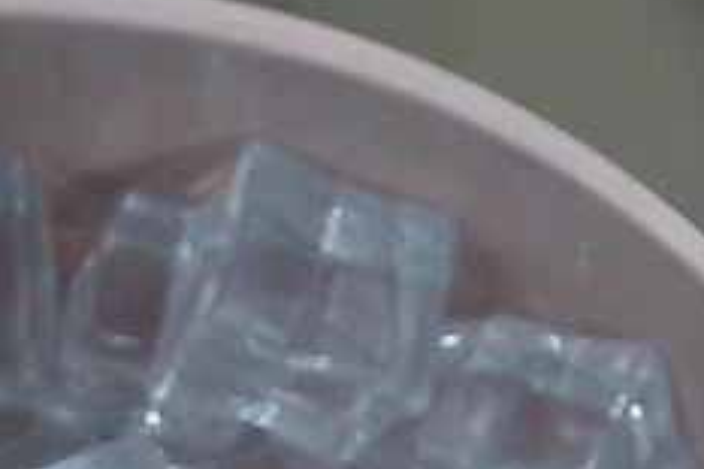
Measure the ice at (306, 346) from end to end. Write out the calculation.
True size: about 3.2 cm
Edge pixels: (275, 430), (364, 192)
Apparent size = sqrt((364 - 275)^2 + (430 - 192)^2) = 254 px
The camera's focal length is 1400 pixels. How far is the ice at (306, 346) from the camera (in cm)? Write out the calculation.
Distance = focal length * true size / apparent size = 1400 * 3.2 / 254 = 17.6 cm
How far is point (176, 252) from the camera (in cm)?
17.1
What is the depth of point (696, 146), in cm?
25.6
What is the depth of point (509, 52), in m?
0.238
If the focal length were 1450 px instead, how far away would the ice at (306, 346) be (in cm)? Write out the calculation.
Distance = focal length * true size / apparent size = 1450 * 3.2 / 254 = 18.3 cm
